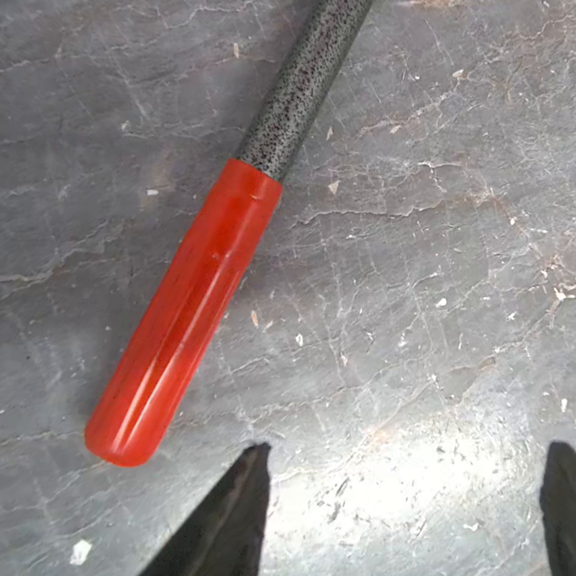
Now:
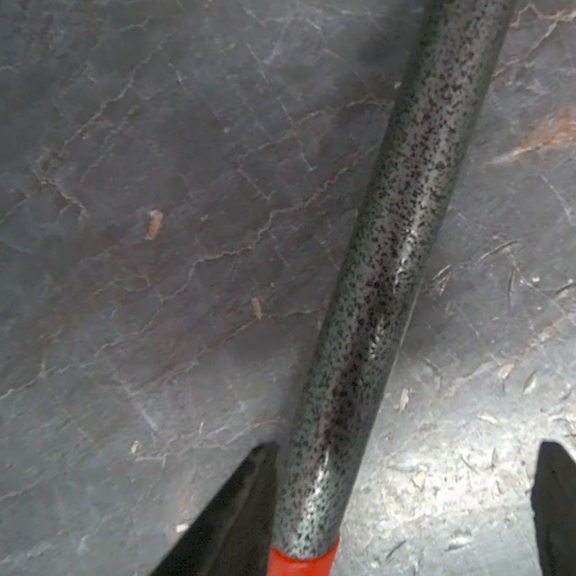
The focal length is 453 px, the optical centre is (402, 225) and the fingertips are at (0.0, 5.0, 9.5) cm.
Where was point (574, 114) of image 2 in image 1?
out of view
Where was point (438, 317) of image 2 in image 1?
[357, 85]
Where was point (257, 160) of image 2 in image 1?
out of view
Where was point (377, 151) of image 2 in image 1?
out of view
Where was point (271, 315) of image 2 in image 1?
[245, 57]
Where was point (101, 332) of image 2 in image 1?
[113, 37]
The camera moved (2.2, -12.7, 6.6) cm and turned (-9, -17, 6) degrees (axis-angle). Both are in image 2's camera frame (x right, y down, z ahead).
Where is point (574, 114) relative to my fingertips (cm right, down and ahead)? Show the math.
In image 1: out of view, so can't triangulate
Estimated depth ≈ 14.1 cm
Right of the camera ≈ 5.4 cm
Down from the camera ≈ -3.2 cm
From the fingertips = (right, down, depth) − fingertips = (5.4, -3.2, 14.1) − (0.0, 5.0, 9.5) = (5.4, -8.2, 4.6) cm
If I closed now, would that point be between the fingertips? no
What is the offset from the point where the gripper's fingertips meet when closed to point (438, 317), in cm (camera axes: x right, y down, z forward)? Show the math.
In image 1: (357, 85)
Lens distortion: small
With the camera's turn undone = (357, 85) rotated by (9, 17, -6) degrees = (475, -1)
Parallax in y = -1 − 317 = -318 px
Pixels from centre = -1 − 225 = -226 px
Depth = (focal length × move down − pixels from centre × move ahead) ÷ parallax = (453 × (-12.7) − (-226) × 6.6) ÷ (-318) = (-5753.1 − (-1491.6)) ÷ (-318) = -4261.5 ÷ (-318) = 13.4 cm
Right of the camera = (x − centre x) × depth ÷ focal length = (438 − 402) × 13.4 ÷ 453 = 1.1 cm
Down from the camera = (y − centre y) × depth ÷ focal length = (317 − 225) × 13.4 ÷ 453 = 2.7 cm
From the fingertips = (right, down, depth) − fingertips = (1.1, 2.7, 13.4) − (0.0, 5.0, 9.5) = (1.1, -2.3, 3.9) cm
If I closed now, would that point be between the fingertips? no
